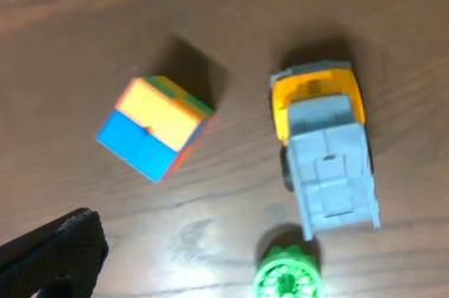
[request] Scanning this photo from bottom to top, which do you reach first, the grey-and-yellow truck or the green round toy?
[reply] the green round toy
[request] Would moving the gripper leftward in the image take it from the coloured cube near (153,126) toward the green round toy?
[reply] no
[request] Which way does the green round toy slide in the picture if it's pulled away from the coloured cube near (153,126), right or left?
[reply] right
[request] Viewed upside down, would the grey-and-yellow truck look lower in the photo than the green round toy?
[reply] yes
[request] Which side of the frame, right or left, holds the grey-and-yellow truck?
[reply] right
